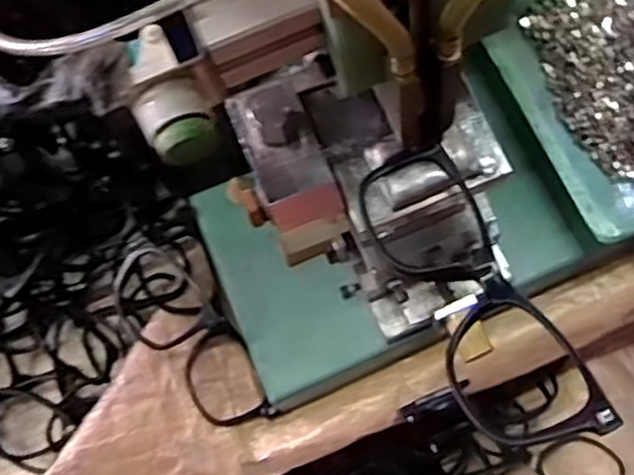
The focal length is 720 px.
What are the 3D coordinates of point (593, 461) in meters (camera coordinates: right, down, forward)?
(0.206, 0.167, 0.520)

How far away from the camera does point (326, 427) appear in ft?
1.49

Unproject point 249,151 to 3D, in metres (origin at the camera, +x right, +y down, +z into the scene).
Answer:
(-0.028, -0.037, 0.314)

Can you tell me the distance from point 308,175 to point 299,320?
156 mm

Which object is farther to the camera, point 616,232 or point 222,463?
point 222,463

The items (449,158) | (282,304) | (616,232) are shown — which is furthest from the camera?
(282,304)

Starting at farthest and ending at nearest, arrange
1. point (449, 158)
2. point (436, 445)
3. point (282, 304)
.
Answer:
point (436, 445), point (282, 304), point (449, 158)

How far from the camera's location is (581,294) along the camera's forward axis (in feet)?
1.51

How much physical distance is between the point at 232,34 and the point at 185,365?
0.891 feet

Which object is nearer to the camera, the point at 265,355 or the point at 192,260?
the point at 265,355

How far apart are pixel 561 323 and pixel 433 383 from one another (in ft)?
0.30

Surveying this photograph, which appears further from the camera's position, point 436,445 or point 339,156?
point 436,445

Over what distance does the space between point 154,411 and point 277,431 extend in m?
0.08

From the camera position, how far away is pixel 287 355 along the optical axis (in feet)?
1.44

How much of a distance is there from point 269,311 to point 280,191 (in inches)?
6.10

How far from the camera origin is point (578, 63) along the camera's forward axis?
0.44m

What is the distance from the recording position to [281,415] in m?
0.46

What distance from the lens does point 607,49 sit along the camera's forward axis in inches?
17.20

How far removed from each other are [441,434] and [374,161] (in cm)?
26.6

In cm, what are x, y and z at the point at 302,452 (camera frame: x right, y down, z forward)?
(-0.8, 13.3, 45.1)

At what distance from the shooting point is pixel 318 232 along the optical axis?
323 millimetres

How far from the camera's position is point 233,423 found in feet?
1.49

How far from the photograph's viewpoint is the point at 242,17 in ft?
0.77
